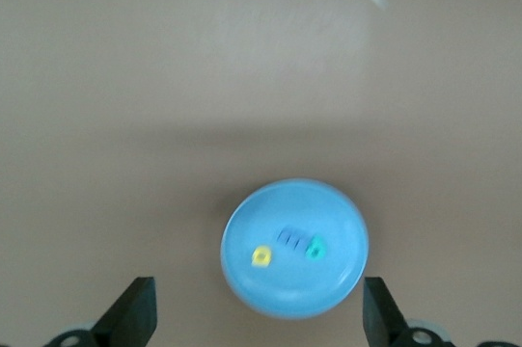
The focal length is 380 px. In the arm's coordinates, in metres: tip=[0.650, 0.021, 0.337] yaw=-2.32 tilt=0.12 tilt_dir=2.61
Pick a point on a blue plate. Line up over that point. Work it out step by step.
Blue plate: pixel (294, 245)
Going straight down, the gripper lands at: (269, 140)
Offset right in the image ≈ 0.031 m
Offset up in the image ≈ -0.148 m
Image right, in the arm's axes = (cos(yaw), sin(yaw)) = (cos(-2.32), sin(-2.32)) = (-0.681, -0.732)
Image up, in the arm's axes = (-sin(yaw), cos(yaw)) = (0.732, -0.681)
Move = offset right · image right + offset up · image up = 0.031 · (-0.681, -0.732) + (-0.148) · (0.732, -0.681) = (-0.129, 0.078) m
Target = tip + move = (0.650, 0.021) + (-0.129, 0.078) = (0.521, 0.099) m
Length of the move = √((-0.129)² + 0.078²) = 0.151 m
Lined up to begin with (within 0.02 m)? 0.151 ≥ 0.02, so no
